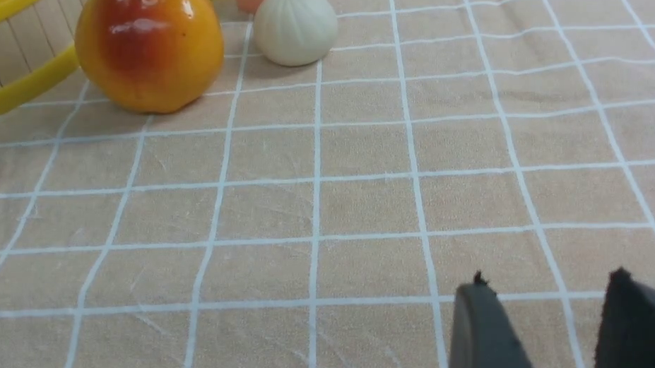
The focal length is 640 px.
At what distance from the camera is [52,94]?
38.9 centimetres

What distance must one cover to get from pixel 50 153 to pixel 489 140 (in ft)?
0.769

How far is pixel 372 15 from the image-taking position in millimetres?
433

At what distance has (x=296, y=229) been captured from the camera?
0.292 meters

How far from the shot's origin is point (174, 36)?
328mm

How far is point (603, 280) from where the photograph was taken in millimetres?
261

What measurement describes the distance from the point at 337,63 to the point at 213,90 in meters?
0.078

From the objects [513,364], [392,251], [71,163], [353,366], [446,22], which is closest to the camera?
[513,364]

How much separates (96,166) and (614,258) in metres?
0.251

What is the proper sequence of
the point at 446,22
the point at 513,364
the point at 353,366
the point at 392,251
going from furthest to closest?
the point at 446,22 → the point at 392,251 → the point at 353,366 → the point at 513,364

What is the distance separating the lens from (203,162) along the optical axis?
332 millimetres

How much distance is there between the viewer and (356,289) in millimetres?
265

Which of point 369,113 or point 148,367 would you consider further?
point 369,113

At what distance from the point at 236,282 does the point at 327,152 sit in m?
0.092

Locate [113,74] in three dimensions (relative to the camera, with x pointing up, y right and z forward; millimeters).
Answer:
(58, -113, 333)

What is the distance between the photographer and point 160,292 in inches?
10.64

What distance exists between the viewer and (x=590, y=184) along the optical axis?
11.83 inches

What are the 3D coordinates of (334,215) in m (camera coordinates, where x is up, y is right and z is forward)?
(-0.015, 0.003, 0.298)

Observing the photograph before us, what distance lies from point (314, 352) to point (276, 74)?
19.5 centimetres

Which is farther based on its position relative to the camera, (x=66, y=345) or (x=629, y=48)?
(x=629, y=48)

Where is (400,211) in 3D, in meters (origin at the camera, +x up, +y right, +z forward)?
(-0.013, 0.033, 0.296)

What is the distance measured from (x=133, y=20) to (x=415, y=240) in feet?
0.585

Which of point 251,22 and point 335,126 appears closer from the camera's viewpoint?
point 335,126
